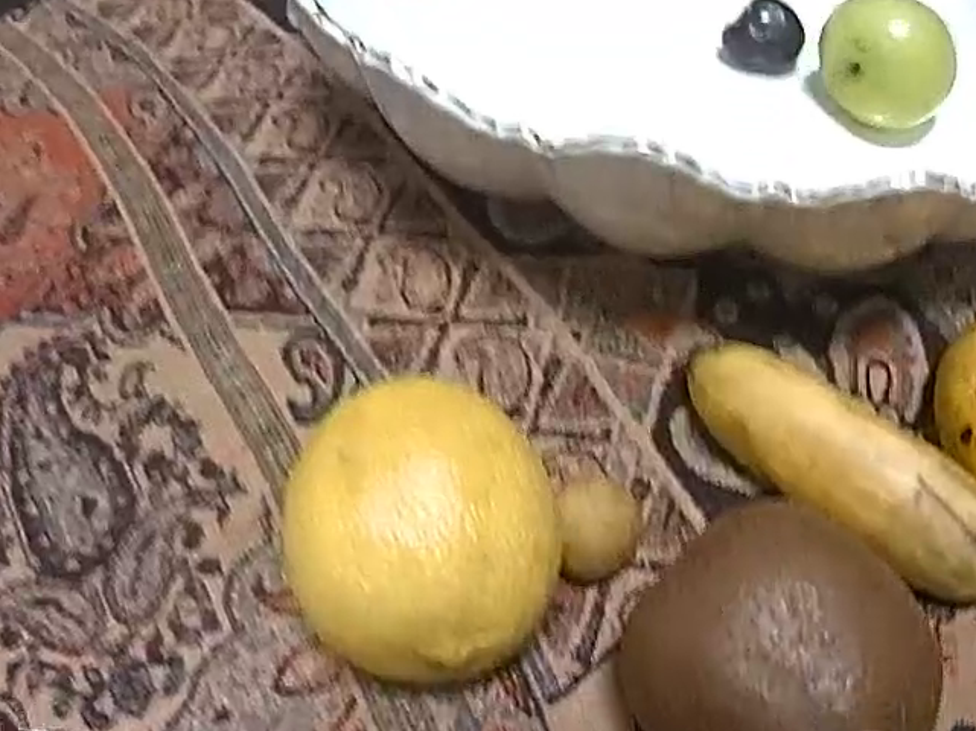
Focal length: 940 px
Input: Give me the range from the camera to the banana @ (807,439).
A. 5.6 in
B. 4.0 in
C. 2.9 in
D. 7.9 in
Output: D
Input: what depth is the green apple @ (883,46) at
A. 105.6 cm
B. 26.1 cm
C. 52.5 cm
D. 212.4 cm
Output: B
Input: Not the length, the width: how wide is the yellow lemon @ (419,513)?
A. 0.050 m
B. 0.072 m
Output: A
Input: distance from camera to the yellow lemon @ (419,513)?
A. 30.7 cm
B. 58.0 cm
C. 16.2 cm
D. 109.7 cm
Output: C
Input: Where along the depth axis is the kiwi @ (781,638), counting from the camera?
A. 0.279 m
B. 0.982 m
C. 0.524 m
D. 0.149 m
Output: D
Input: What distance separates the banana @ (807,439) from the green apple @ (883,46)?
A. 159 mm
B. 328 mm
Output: A
